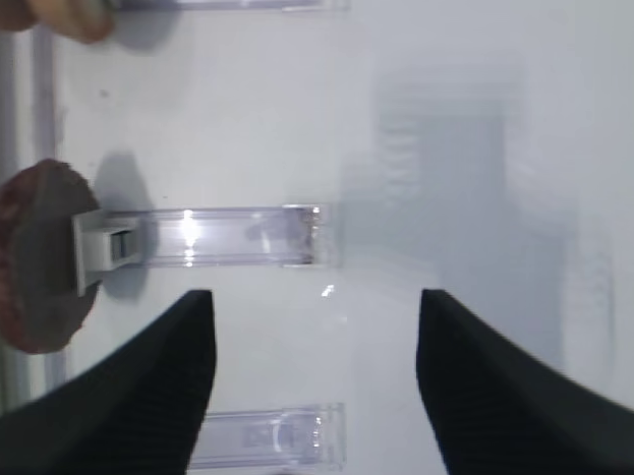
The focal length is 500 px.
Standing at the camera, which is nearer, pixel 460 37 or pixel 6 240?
pixel 6 240

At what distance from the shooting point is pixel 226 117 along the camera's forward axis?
286mm

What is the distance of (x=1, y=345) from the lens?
300 millimetres

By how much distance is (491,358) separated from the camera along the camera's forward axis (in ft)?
0.284

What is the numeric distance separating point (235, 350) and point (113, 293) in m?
0.081

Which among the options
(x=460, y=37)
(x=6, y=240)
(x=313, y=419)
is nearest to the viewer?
(x=6, y=240)

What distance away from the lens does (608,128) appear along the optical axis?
0.288 metres

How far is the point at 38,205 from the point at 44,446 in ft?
0.618

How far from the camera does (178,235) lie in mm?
296

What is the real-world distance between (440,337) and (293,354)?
21.3cm

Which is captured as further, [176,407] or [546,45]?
[546,45]

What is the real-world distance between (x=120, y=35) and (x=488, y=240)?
24.4cm

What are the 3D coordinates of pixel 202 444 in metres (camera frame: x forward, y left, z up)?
(0.314, 0.071, -0.128)

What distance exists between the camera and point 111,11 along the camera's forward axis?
0.836 ft

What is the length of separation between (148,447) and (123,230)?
21.3cm

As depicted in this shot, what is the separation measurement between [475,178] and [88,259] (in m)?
0.218

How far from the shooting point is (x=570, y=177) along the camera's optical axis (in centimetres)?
29.2

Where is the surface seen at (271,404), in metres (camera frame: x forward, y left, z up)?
(0.311, 0.028, -0.103)

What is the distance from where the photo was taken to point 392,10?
0.277 metres

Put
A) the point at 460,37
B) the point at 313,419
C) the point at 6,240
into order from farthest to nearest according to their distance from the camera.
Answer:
the point at 313,419, the point at 460,37, the point at 6,240

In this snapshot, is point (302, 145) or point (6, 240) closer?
point (6, 240)

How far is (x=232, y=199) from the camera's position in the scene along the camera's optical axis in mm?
293

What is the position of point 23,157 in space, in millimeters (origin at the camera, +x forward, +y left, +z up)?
(288, 169, 47)
